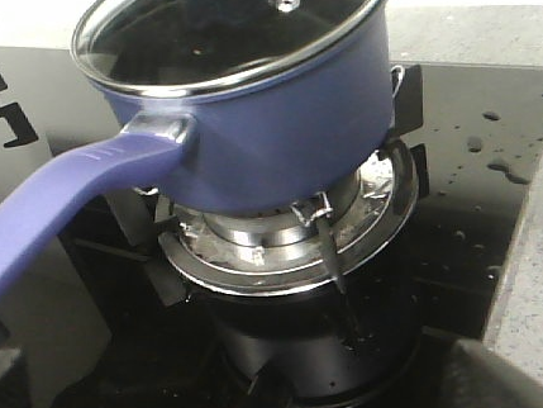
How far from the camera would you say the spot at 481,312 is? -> 33.2 cm
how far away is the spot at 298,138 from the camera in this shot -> 29.8 cm
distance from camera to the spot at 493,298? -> 33.8 cm
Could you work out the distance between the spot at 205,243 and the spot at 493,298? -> 17.5 cm
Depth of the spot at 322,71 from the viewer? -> 28.2 cm
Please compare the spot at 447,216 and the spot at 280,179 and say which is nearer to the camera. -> the spot at 280,179
